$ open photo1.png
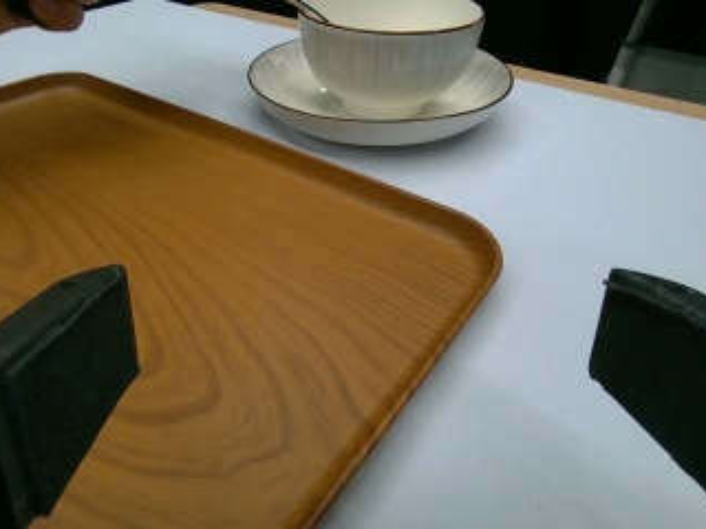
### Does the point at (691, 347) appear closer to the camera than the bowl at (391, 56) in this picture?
Yes

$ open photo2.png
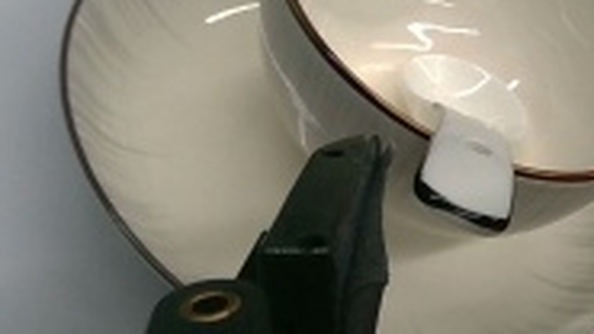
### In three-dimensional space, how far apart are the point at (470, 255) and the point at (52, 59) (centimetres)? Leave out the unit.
19.0

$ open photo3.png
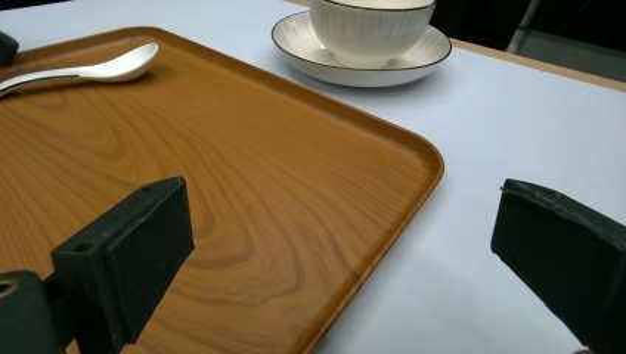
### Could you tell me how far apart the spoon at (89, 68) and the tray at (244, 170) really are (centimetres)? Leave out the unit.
21.9

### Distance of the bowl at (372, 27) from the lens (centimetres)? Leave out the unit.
32.5

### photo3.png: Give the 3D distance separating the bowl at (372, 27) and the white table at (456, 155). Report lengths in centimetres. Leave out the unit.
15.5

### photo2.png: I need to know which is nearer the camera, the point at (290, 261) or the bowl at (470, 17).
point at (290, 261)

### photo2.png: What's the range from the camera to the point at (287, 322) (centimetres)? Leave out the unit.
7.7

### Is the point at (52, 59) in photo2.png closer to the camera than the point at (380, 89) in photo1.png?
Yes

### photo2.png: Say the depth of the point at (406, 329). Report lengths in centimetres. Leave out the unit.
21.3

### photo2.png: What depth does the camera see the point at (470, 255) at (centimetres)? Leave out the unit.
23.3

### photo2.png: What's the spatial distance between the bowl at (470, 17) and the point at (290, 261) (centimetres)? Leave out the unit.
19.4

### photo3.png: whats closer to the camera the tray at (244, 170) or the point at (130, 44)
tray at (244, 170)

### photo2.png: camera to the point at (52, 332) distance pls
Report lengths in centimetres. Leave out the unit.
23.4

